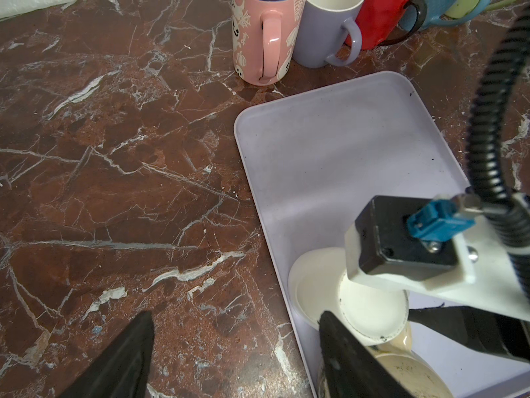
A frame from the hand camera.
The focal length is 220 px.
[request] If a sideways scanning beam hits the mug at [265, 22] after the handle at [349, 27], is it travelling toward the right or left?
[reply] left
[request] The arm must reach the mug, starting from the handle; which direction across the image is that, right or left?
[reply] left
